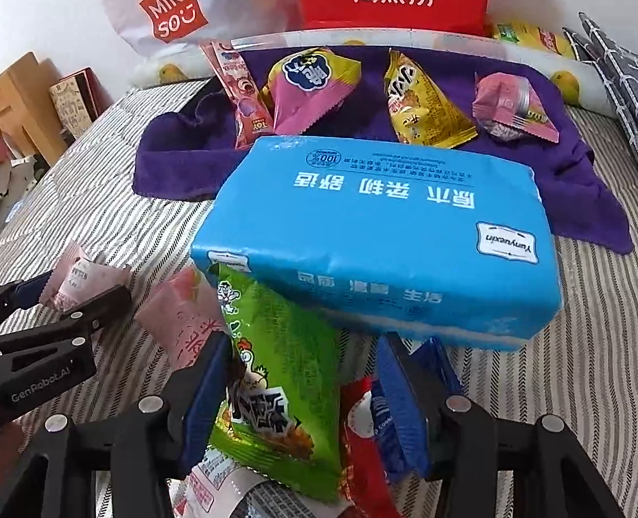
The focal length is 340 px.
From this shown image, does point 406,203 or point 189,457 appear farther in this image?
point 406,203

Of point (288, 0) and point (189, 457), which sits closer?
point (189, 457)

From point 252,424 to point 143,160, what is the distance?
8.47 inches

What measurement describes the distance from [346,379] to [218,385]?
2.96 inches

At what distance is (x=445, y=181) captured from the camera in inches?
5.39

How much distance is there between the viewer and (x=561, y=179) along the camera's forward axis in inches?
7.62

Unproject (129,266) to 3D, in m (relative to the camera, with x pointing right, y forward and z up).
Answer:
(-0.132, 0.209, -0.005)

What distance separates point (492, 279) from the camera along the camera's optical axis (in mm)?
110

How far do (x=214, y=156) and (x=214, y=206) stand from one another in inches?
3.08

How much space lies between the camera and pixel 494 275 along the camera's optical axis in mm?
111

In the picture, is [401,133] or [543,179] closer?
[543,179]

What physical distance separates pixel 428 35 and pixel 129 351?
39.2 centimetres

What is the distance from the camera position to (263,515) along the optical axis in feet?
0.290

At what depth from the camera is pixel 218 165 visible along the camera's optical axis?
0.695ft

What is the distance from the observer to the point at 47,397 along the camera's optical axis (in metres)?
0.106

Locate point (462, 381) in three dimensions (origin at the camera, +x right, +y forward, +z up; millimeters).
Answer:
(69, 143, -59)

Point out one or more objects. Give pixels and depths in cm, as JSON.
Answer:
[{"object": "green crinkly snack bag", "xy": [278, 382], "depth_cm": 9.8}, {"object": "blue tissue pack", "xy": [380, 234], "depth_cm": 12.6}]

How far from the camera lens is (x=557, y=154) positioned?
0.647ft
